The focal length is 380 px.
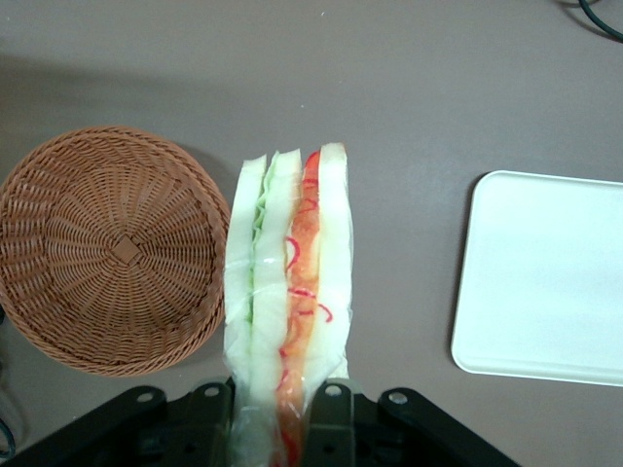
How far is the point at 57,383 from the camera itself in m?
0.507

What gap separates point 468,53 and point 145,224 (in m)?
0.452

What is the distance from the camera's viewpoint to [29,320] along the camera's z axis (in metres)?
0.446

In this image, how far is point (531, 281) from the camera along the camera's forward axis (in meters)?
0.490

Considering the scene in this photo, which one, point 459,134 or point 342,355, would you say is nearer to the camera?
point 342,355

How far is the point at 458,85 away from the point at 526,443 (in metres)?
0.488

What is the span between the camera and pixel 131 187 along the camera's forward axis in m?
0.461

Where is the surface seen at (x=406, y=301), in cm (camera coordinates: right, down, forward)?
(12.1, 8.2, 49.5)

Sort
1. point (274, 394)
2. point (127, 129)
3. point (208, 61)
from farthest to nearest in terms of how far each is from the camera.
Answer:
point (208, 61), point (127, 129), point (274, 394)

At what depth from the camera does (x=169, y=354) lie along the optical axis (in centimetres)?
44.4

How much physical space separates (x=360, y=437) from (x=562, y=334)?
51.5cm

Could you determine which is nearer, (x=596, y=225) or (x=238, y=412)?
(x=238, y=412)

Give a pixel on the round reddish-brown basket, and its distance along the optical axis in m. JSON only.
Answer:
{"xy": [108, 248], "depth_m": 0.469}

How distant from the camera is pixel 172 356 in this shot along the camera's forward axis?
0.445 m

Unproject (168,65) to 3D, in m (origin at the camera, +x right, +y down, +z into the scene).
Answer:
(-0.180, -0.214, 0.465)

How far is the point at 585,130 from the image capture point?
47.2cm

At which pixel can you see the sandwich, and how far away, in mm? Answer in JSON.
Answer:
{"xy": [289, 293], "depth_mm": 126}

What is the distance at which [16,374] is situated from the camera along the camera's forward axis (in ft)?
1.660

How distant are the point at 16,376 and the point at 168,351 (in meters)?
0.241
